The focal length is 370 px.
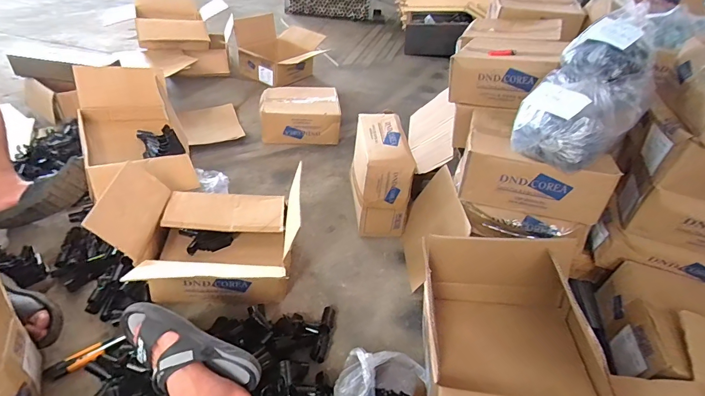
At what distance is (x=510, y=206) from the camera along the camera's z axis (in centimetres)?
89.9

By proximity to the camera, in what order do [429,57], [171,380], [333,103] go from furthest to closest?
[429,57] > [333,103] > [171,380]

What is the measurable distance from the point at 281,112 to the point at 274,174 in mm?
277

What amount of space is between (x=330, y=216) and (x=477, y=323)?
2.025ft

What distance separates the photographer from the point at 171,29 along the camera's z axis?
1858 millimetres

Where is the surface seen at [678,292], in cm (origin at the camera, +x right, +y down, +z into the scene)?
(73.5, 21.4, 84.4)

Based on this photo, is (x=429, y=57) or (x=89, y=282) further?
(x=429, y=57)

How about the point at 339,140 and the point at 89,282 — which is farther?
the point at 339,140

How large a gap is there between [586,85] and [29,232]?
5.013 feet

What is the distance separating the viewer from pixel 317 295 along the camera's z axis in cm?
99.5

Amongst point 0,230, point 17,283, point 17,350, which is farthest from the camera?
point 0,230

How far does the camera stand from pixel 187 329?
636 millimetres

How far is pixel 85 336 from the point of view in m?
0.857

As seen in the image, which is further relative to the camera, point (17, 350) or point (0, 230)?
point (0, 230)

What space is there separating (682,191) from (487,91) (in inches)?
21.78

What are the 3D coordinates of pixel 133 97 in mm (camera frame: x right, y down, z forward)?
(-765, -351, 1308)

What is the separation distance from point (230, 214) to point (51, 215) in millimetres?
572

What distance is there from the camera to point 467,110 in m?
1.134

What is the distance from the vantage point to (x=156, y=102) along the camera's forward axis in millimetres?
1320

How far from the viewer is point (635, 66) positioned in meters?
0.851

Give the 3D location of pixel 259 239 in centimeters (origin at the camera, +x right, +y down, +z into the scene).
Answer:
(-25.0, 11.3, 100.9)

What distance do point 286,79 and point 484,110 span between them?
141.6 centimetres

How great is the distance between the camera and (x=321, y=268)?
108.1 cm
